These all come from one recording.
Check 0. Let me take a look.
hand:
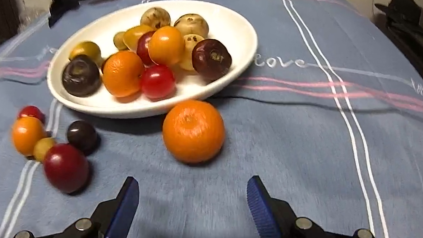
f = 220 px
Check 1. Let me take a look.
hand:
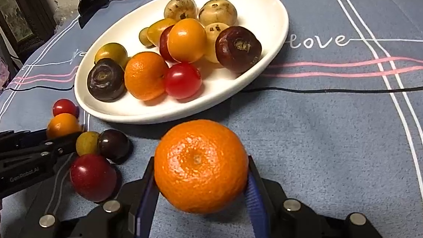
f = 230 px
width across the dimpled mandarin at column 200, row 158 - 1.7 inches
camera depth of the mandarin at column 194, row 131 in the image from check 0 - 5.8 inches
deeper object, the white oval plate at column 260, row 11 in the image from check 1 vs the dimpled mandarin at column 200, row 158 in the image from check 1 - the white oval plate
